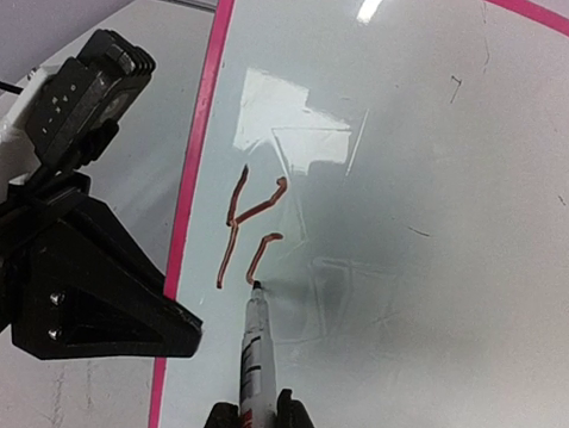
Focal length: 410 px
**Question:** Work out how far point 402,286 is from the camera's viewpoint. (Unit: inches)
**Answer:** From where the picture was taken, point 402,286 is about 5.7 inches away.

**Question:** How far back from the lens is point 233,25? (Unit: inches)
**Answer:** Judging by eye, point 233,25 is 5.0 inches from the camera.

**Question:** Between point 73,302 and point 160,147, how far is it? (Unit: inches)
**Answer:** Straight-line distance, point 160,147 to point 73,302: 10.5 inches.

